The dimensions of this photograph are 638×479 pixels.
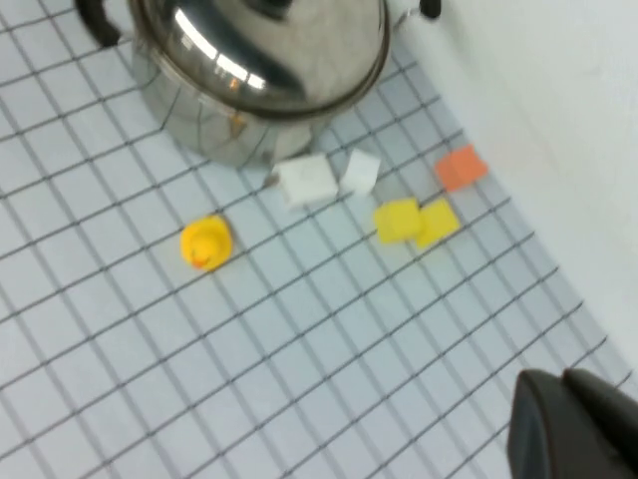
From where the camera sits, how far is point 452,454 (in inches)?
24.21

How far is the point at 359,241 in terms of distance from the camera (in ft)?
2.106

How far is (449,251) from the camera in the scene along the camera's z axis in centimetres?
67.5

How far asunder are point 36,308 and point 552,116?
51.7 centimetres

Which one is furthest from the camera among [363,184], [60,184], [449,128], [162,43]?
[449,128]

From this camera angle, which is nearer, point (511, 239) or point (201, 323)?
point (201, 323)

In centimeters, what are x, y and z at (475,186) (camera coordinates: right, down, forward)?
(18.5, -7.8, 71.2)

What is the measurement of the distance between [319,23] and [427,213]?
0.233 metres

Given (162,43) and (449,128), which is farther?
(449,128)

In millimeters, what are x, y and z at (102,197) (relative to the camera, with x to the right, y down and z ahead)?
(-200, -52, 566)

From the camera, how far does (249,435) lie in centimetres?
55.2

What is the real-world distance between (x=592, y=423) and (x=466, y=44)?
2.040 ft

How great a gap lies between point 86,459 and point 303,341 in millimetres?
215

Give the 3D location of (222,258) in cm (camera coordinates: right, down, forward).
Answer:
(-9.0, 0.6, 57.7)

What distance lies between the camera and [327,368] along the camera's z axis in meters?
0.593

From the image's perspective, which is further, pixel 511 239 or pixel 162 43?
pixel 511 239

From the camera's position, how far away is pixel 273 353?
0.579 meters

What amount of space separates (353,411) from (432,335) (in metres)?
0.119

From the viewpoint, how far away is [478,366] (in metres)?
0.647

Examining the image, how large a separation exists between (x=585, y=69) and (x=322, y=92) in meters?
0.246

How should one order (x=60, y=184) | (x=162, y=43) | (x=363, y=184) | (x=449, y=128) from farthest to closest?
(x=449, y=128) > (x=363, y=184) > (x=60, y=184) > (x=162, y=43)

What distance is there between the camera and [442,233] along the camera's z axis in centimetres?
64.0

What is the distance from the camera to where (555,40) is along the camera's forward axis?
0.564m
